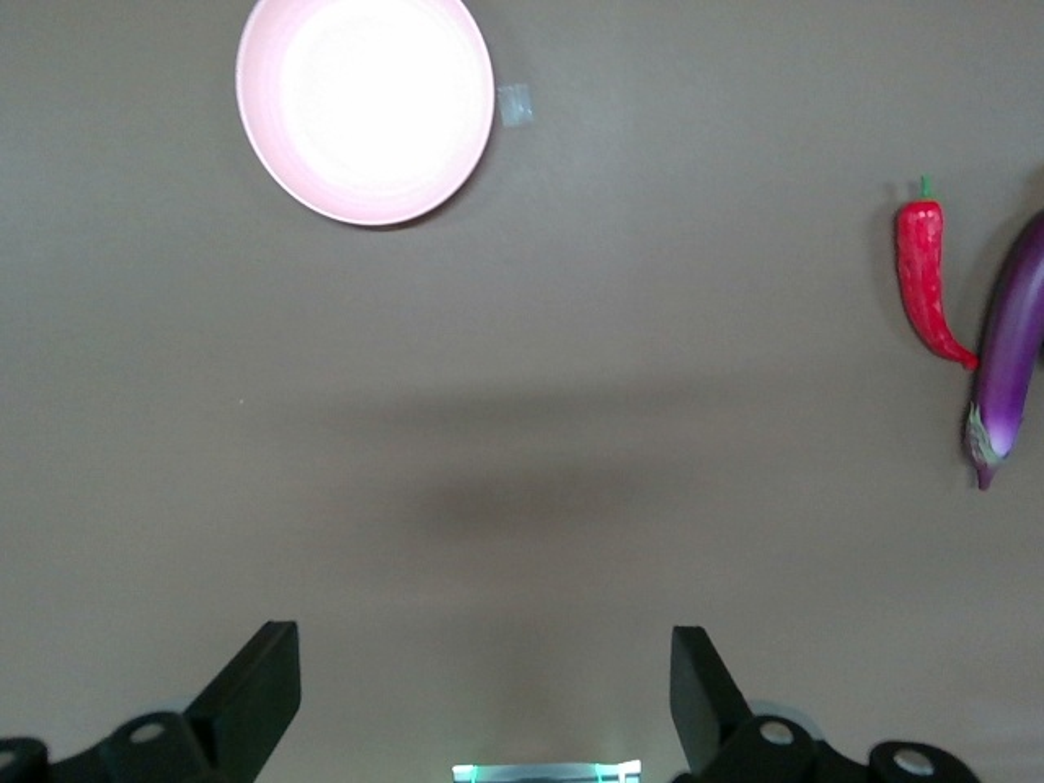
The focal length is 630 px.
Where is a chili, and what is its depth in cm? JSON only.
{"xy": [925, 276], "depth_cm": 51.6}
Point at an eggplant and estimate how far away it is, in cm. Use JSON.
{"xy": [1012, 351], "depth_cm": 52.3}
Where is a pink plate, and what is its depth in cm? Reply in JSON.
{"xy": [366, 101], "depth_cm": 50.1}
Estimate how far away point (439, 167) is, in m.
0.509
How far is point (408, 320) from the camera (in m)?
0.543
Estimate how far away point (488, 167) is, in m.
0.516
